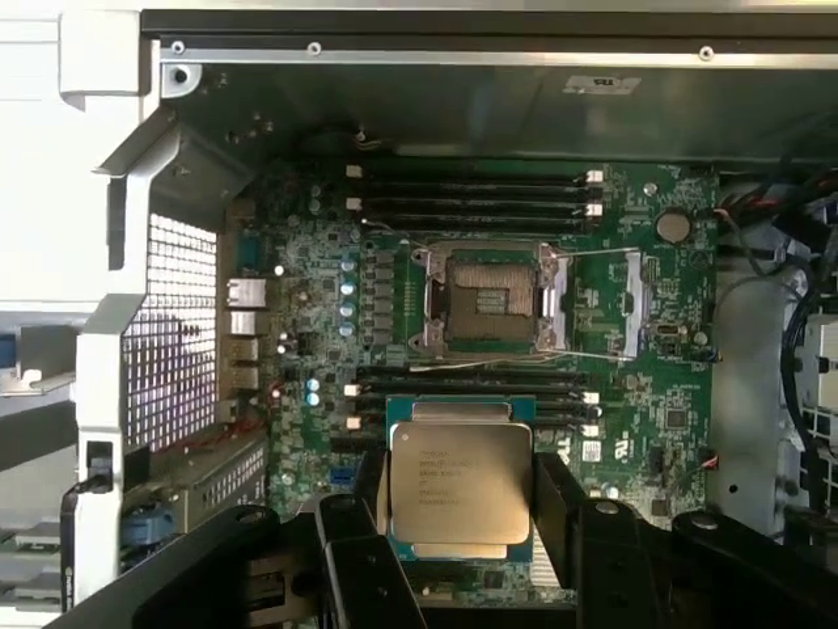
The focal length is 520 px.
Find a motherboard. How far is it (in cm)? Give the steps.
Position in the image: (551, 285)
Edge pixels: (228, 332), (713, 347)
Span in the image = √((713 - 228)² + (347 - 332)²) = 485 px
Actual span ≈ 30.6 cm
Depth = focal length × actual span / span in the image = 520 × 30.6 / 485 = 32.8 cm
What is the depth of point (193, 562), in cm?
8.2
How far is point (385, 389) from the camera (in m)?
0.334
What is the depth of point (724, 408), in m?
0.342
